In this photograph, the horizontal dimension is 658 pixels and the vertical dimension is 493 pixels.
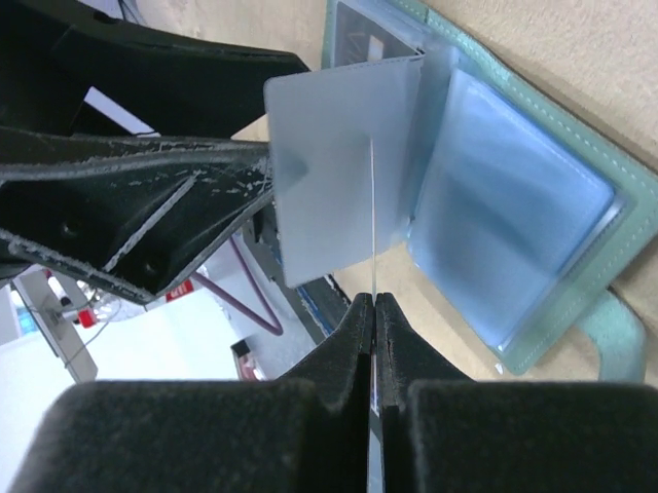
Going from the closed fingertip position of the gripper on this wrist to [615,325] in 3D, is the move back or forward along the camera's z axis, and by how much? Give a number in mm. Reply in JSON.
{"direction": "back", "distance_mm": 22}

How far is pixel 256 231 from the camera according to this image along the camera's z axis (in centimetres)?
44.1

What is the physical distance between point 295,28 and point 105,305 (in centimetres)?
73.6

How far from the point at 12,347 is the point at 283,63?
332.5 cm

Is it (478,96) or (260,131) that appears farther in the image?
(260,131)

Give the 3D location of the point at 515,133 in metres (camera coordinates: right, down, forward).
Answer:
(0.054, -0.033, 0.124)

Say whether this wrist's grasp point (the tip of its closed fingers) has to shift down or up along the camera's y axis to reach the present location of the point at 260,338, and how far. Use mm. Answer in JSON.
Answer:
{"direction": "down", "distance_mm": 121}

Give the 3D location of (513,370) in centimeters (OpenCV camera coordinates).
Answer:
(7.3, 4.9, 17.0)

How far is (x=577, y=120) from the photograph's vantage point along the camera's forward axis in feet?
0.36

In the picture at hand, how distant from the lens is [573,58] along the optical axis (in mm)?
112

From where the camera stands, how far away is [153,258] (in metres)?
0.18

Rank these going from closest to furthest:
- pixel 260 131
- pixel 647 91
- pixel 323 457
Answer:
pixel 323 457
pixel 647 91
pixel 260 131

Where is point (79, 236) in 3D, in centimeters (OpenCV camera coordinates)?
(-8.4, -0.3, 16.1)

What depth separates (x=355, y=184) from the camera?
0.16 meters

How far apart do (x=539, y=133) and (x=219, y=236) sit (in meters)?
0.11

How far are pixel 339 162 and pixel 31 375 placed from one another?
3.29 metres

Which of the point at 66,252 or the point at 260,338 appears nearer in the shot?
the point at 66,252

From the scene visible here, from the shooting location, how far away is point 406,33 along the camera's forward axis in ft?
0.49

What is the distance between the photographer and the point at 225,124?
20.5cm

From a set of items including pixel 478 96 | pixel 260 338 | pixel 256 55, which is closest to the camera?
pixel 478 96

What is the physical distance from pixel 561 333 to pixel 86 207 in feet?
0.54

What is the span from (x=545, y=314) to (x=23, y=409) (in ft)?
10.84

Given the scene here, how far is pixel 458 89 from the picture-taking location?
0.452 feet

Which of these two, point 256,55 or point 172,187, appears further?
point 256,55

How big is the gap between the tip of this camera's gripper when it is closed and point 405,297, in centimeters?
10.4

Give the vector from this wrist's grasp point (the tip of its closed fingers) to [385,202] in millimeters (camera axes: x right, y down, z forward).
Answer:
(7, -35, 29)

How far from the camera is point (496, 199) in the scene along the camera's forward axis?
142 mm
